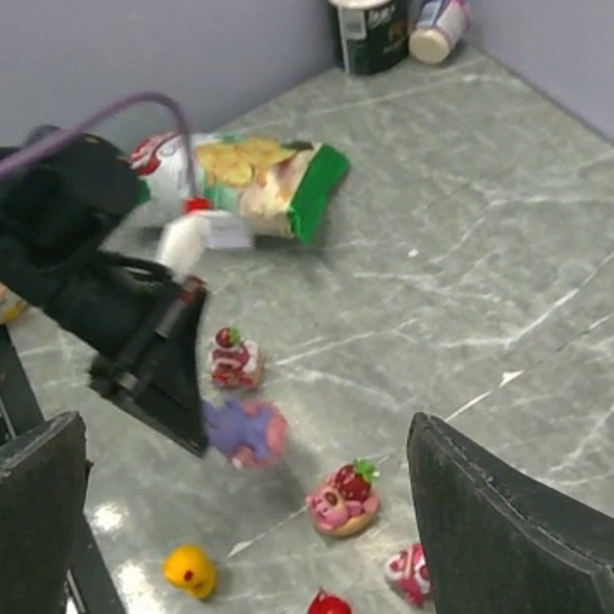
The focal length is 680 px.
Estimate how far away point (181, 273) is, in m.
0.487
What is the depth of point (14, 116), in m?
0.785
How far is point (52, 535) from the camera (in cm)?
12.6
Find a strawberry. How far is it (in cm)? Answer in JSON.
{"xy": [354, 478], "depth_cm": 57.0}
